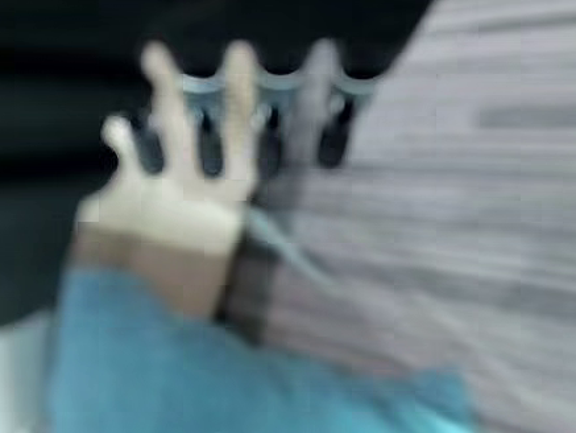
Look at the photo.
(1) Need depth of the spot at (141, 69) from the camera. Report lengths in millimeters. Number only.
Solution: 99
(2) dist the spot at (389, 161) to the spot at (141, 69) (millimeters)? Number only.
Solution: 781
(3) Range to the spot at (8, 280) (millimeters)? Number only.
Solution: 136
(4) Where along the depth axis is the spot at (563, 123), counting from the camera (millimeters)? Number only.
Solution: 743
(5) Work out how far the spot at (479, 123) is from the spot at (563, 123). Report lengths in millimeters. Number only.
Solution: 123
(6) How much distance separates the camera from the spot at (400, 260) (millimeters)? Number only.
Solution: 799
